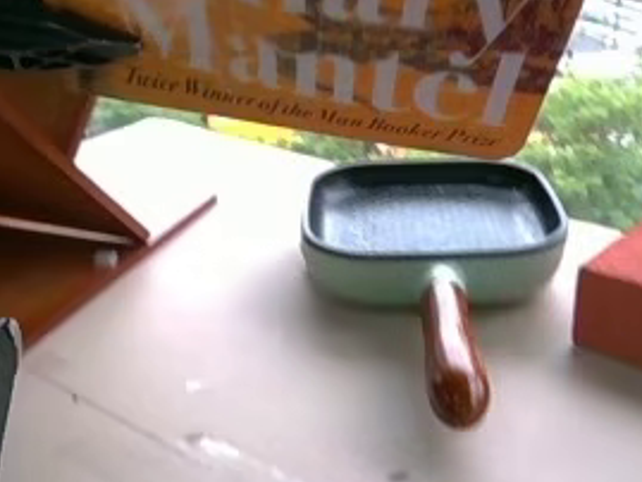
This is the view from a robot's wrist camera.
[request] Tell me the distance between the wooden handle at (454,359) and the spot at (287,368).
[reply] Around 0.09 m.
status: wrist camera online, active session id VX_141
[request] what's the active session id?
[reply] the active session id is VX_141.
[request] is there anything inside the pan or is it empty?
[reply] the pan looks empty.
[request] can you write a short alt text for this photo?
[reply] a small square pan sits on a pale surface near a window, with part of a book showing above it.
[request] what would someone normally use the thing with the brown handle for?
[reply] cooking or frying food
